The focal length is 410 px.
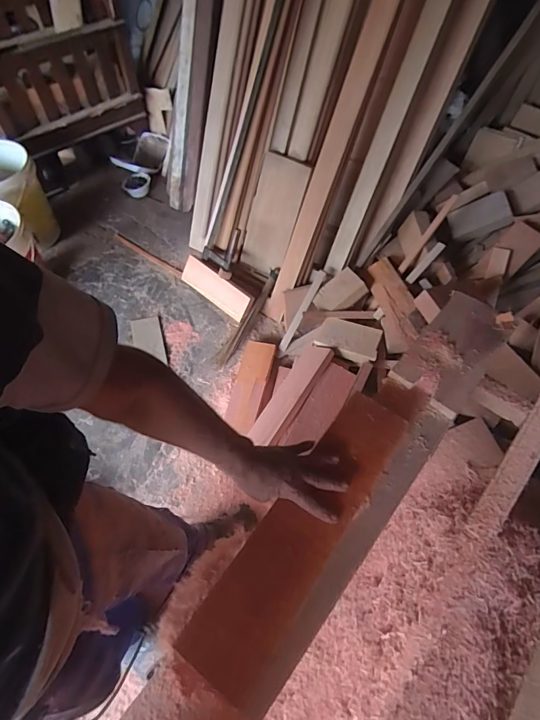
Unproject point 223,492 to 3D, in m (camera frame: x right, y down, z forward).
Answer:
(-0.151, 0.427, 1.315)

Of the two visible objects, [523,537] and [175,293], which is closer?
[523,537]

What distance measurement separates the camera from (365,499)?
66.4 centimetres

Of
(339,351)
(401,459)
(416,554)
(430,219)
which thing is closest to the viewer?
(401,459)

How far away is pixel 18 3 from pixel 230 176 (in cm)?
161.0

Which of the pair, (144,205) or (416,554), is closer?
(416,554)

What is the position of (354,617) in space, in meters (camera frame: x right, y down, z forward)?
(0.219, 0.667, 1.058)

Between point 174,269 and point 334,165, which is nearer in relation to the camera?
point 334,165

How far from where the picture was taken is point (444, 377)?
30.37 inches

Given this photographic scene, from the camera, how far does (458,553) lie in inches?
31.90

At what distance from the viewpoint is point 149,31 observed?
1.868 m

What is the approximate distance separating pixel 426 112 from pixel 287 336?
0.946 meters

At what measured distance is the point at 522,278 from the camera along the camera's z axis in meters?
1.453

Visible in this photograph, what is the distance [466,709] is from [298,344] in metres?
1.100

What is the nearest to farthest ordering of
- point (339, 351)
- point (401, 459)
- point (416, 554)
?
point (401, 459), point (416, 554), point (339, 351)

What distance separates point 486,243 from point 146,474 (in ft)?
4.883

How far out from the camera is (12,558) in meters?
0.349

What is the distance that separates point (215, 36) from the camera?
59.71 inches

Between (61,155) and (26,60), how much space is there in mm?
408

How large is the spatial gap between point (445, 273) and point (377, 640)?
117.5 cm

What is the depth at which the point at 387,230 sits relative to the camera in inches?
63.37

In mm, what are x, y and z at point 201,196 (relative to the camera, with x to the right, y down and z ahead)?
(-299, -714, 1775)

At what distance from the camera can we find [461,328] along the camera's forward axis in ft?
2.710
